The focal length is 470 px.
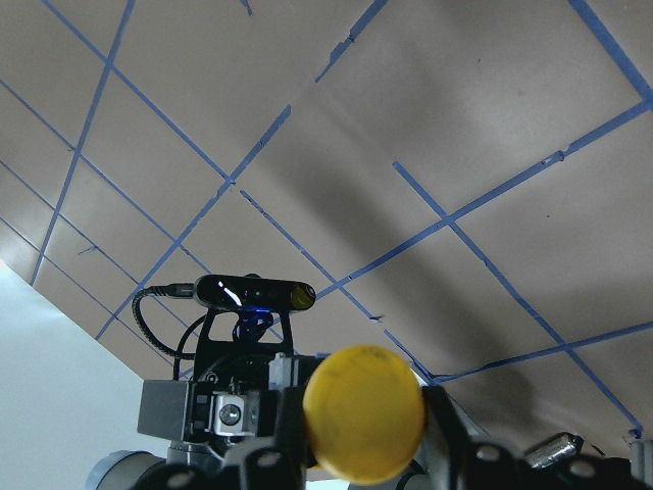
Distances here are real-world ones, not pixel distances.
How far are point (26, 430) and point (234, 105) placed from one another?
3.855 feet

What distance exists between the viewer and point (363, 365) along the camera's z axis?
14.1 centimetres

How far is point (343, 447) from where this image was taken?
13.2 cm

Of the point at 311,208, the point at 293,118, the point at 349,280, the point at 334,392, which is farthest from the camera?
the point at 349,280

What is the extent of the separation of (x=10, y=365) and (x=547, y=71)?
1.494m

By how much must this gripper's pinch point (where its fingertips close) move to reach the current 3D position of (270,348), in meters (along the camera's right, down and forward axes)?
(-0.053, 0.013, 0.164)

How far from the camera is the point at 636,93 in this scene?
430 millimetres

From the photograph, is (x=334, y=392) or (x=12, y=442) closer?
(x=334, y=392)

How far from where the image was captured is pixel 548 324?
2.089ft

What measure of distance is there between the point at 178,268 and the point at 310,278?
12.67 inches

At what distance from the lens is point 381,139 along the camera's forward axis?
1.875ft

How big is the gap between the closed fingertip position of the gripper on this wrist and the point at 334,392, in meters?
0.031

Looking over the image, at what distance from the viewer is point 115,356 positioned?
1.460m

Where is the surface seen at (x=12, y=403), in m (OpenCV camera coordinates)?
(-0.875, 0.443, 1.282)

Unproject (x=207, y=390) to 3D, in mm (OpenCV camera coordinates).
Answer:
(-65, 77, 246)

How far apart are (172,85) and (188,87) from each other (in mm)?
27

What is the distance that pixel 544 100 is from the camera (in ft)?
1.533

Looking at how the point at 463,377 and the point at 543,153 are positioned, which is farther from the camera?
the point at 463,377

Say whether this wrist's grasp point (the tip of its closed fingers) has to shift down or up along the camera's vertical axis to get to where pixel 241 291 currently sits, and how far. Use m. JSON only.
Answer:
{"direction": "up", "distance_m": 0.026}

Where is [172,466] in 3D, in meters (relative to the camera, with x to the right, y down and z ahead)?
(-0.036, 0.051, 0.107)

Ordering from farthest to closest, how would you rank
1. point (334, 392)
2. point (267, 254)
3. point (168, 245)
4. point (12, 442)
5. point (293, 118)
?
1. point (12, 442)
2. point (168, 245)
3. point (267, 254)
4. point (293, 118)
5. point (334, 392)

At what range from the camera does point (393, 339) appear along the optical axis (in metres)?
0.799

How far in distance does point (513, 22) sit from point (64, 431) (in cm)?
147.6

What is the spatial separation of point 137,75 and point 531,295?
62.7 centimetres

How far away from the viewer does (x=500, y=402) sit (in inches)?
30.65

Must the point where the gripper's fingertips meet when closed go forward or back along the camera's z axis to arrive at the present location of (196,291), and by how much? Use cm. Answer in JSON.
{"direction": "forward", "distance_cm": 16.3}

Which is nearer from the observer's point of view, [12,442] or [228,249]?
[228,249]
